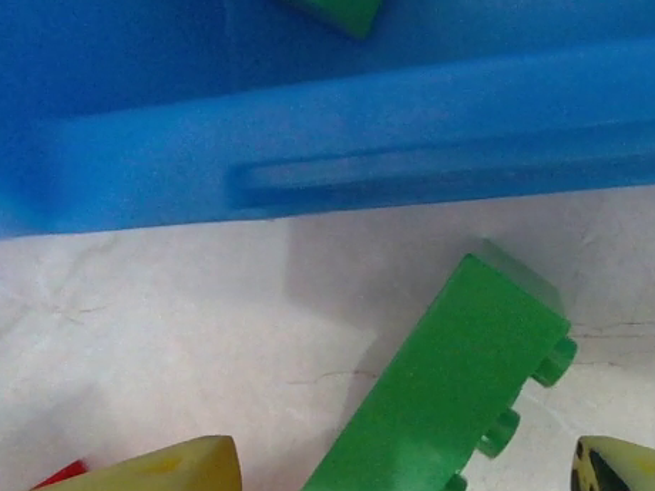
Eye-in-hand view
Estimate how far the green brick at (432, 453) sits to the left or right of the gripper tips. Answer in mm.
Right 4mm.

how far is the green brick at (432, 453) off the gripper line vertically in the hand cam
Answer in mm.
Up 3mm.

